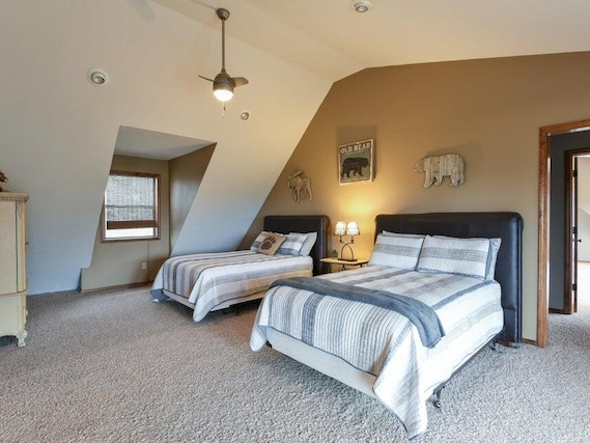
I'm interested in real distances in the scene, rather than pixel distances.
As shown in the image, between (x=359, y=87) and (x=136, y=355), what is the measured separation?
404cm

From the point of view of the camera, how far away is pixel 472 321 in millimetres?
2412

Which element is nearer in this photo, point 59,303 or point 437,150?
point 437,150

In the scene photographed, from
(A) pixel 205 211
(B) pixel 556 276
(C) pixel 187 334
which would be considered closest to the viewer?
(C) pixel 187 334

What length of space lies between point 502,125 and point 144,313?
4.52 m

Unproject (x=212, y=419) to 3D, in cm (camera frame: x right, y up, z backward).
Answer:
(-51, -121, -197)

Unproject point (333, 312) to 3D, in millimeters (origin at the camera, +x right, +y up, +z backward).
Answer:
(253, -605, -2159)

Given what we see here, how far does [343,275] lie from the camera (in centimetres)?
293

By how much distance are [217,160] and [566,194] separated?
4580 mm

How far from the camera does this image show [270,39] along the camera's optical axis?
3.29 metres

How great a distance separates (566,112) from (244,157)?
3.77 meters

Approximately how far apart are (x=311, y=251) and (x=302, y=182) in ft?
3.68

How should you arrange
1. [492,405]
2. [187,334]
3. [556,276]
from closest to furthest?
1. [492,405]
2. [187,334]
3. [556,276]

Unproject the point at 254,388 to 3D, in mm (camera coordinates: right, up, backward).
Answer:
(-291, -1196, -2327)

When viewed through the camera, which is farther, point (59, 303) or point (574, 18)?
point (59, 303)

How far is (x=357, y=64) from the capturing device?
4092mm

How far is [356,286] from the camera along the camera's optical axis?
8.05 ft

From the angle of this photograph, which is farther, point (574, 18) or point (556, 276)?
point (556, 276)

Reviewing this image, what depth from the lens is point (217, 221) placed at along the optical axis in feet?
18.6

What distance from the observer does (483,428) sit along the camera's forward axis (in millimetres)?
1886

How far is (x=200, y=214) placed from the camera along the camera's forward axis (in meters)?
5.34

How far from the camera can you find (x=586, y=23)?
7.21 ft

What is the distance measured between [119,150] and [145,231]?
1534mm
